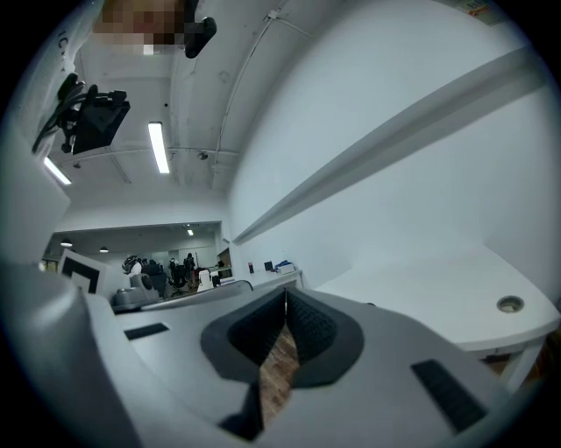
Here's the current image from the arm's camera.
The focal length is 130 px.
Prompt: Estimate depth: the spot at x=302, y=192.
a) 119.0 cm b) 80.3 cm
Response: a) 119.0 cm

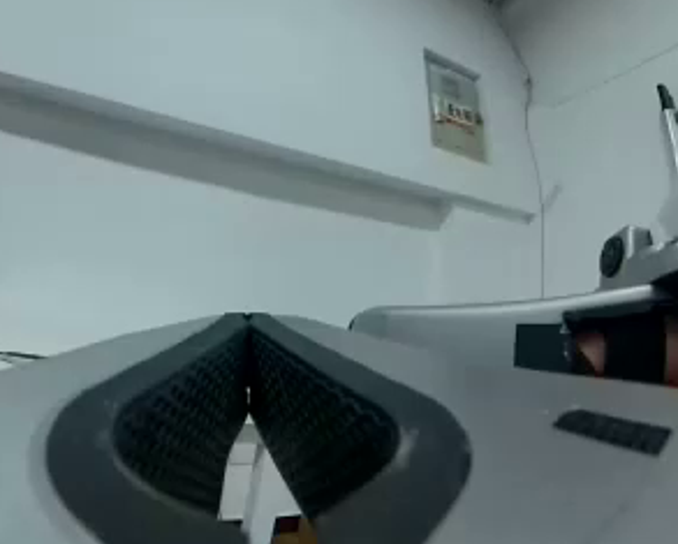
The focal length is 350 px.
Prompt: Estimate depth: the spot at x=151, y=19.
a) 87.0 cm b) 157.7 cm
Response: a) 87.0 cm

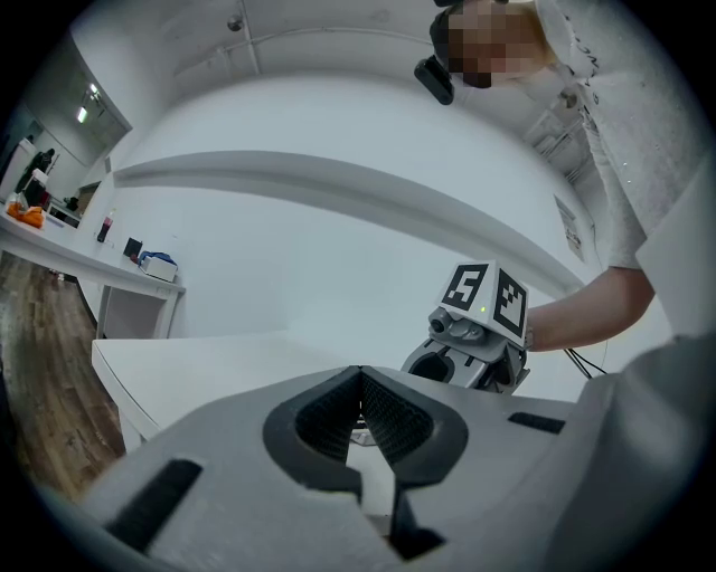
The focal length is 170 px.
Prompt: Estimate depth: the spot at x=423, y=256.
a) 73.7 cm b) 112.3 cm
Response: a) 73.7 cm

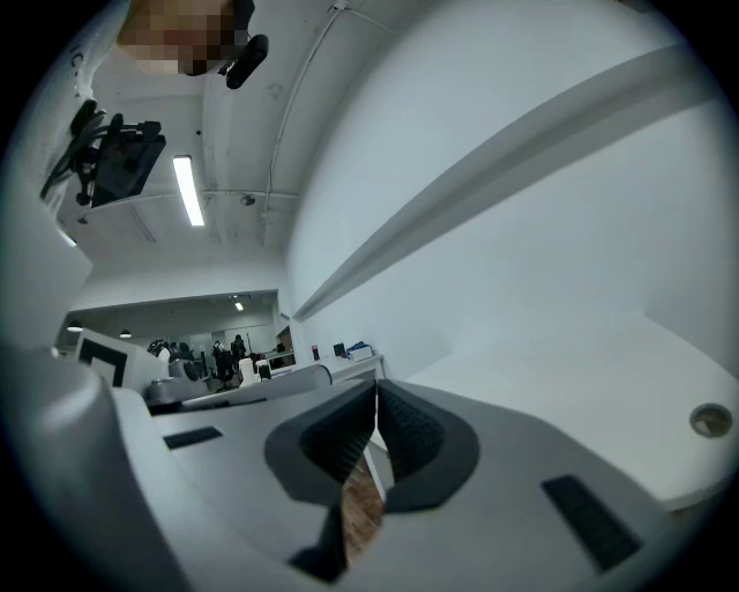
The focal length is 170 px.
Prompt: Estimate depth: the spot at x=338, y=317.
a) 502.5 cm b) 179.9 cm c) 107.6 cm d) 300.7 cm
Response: b) 179.9 cm

